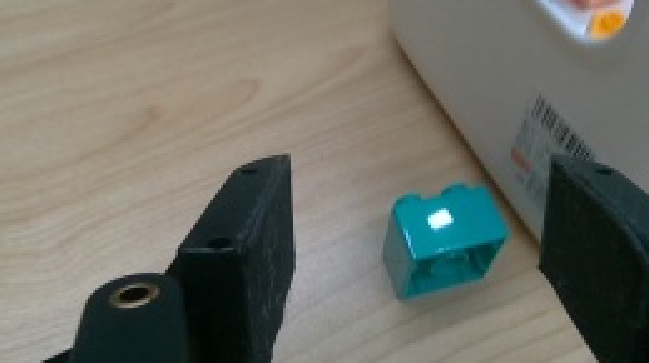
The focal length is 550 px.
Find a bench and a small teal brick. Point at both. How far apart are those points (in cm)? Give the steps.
Bench: pixel (61, 56), depth ~ 23.1 cm
Small teal brick: pixel (444, 244), depth ~ 16.0 cm
Difference across the image ~ 16.9 cm
Depth difference = 23.1 - 16.0 = 7.1 cm
Straight-line distance = sqrt(difference across the image**2 + depth difference**2) = sqrt(16.9**2 + 7.1**2) = 18.3 cm
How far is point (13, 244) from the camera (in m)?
0.182
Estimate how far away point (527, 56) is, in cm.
15.1
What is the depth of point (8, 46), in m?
0.231
